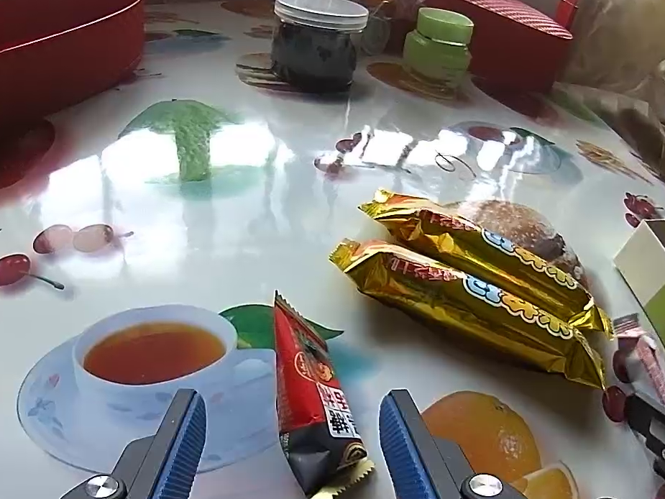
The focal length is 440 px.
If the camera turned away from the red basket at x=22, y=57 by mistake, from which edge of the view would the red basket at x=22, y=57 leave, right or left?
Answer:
left
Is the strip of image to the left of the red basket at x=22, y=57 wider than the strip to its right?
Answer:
no
